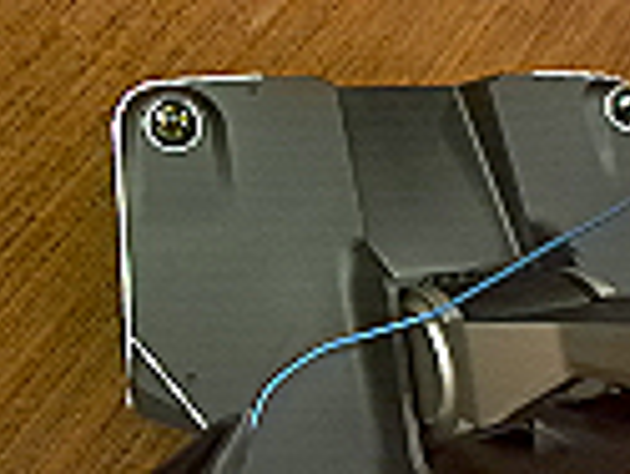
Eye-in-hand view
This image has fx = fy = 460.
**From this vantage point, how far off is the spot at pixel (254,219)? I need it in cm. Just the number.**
43.2

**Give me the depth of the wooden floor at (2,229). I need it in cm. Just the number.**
64.5

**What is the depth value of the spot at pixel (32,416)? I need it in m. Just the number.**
0.636

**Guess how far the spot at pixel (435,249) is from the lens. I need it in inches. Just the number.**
19.8

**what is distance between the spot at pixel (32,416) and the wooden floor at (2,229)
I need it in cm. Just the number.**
26.6

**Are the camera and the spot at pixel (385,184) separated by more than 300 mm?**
Yep

